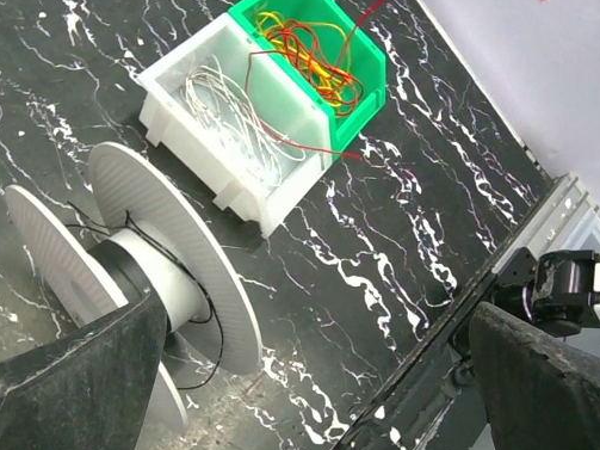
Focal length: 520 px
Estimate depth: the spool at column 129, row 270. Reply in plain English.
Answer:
About 33.8 cm from the camera.
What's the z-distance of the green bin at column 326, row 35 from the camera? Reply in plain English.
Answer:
Around 59.0 cm.
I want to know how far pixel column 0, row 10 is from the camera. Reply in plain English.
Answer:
48.9 cm, roughly.
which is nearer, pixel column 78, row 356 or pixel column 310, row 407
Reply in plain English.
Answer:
The closer one is pixel column 78, row 356.
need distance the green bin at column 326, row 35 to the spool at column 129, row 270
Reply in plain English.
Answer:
Just about 37.8 cm.
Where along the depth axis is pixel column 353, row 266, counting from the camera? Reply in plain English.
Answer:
57.7 cm or so.
